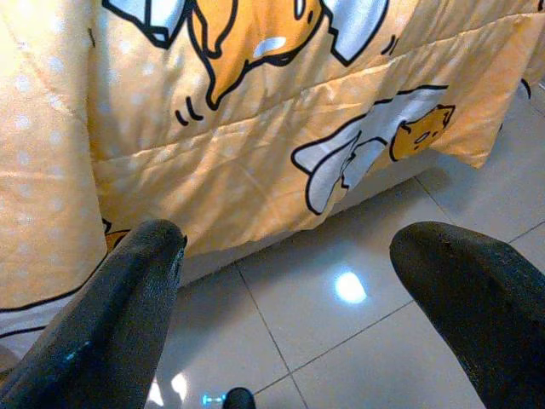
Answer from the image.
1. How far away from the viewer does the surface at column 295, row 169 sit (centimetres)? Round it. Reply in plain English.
The camera is separated from the surface at column 295, row 169 by 45 centimetres.
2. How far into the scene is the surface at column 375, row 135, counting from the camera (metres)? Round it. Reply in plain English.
The range from the camera to the surface at column 375, row 135 is 0.50 metres.
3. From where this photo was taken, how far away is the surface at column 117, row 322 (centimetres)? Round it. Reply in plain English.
The camera sees the surface at column 117, row 322 at a depth of 6 centimetres.
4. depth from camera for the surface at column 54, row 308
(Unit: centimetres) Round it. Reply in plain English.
The depth of the surface at column 54, row 308 is 34 centimetres.
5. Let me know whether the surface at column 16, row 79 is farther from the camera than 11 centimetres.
yes
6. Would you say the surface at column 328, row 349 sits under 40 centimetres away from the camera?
no
